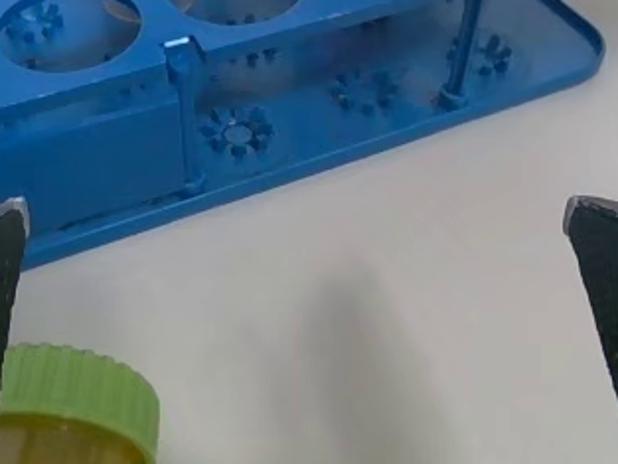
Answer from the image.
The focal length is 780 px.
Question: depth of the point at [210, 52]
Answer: 14.6cm.

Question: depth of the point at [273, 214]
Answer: 17.4cm.

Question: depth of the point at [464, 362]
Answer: 15.3cm.

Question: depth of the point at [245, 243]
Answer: 16.7cm.

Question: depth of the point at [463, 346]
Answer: 15.5cm.

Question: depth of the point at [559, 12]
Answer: 22.7cm.

